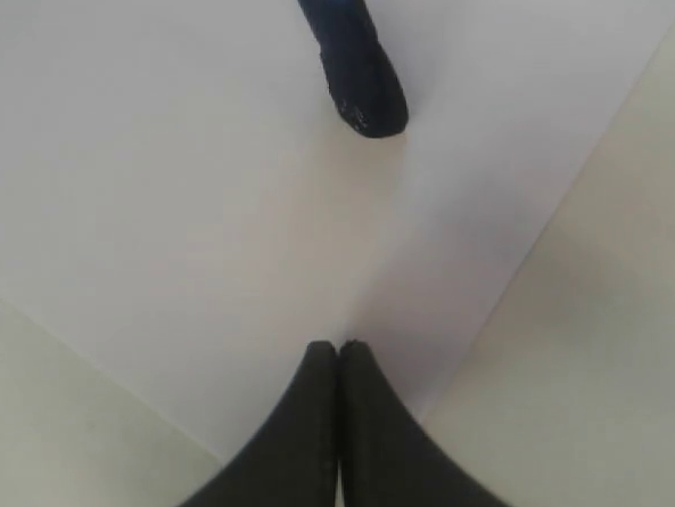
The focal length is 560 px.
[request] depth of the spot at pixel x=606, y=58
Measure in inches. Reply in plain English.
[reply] It's about 5.7 inches away.
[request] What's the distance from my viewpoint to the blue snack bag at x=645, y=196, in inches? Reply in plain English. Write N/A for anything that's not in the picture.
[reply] N/A
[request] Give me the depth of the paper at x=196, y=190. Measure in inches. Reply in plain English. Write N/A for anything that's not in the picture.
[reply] About 5.6 inches from the camera.
